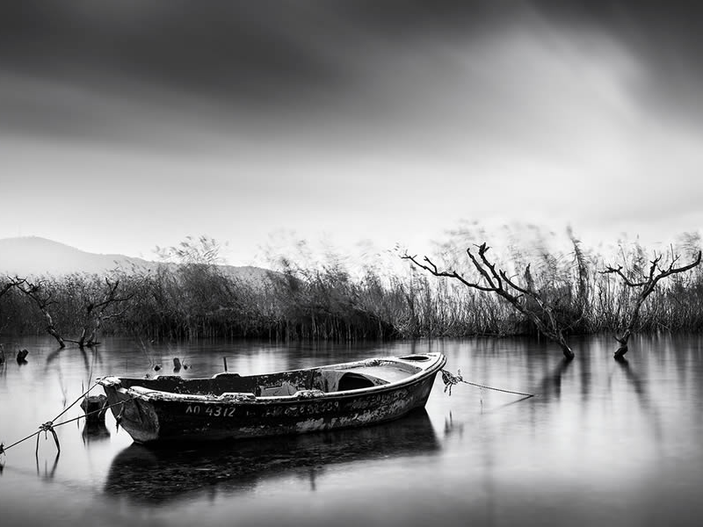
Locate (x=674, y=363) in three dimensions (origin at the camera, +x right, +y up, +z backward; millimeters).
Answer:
(6374, -1970, -13890)

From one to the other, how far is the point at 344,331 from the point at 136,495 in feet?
53.8

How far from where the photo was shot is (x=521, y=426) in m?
7.83

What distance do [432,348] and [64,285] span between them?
47.8ft

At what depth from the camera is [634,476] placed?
571 centimetres

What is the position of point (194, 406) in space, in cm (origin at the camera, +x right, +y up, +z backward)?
(-142, -129, -640)

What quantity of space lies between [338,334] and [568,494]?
16.5 meters

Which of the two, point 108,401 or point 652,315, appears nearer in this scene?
point 108,401

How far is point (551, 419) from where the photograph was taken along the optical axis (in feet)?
27.1

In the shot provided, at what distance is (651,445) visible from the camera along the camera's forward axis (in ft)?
22.5

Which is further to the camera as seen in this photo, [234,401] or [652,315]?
[652,315]

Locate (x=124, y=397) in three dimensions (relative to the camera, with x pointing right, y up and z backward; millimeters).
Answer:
(-2084, -1230, -6476)

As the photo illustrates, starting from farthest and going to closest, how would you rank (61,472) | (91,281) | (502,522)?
(91,281), (61,472), (502,522)

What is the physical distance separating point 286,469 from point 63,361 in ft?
37.3

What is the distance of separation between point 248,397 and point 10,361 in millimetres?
11160

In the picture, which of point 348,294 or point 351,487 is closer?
point 351,487

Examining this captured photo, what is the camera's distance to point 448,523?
4.62 metres

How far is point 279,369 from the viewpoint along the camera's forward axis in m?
14.0

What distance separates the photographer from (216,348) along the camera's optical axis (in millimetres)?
19576

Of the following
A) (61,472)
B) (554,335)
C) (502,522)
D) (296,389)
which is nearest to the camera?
(502,522)

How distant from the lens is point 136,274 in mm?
25717

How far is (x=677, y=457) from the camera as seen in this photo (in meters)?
6.39

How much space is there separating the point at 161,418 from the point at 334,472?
1.72m
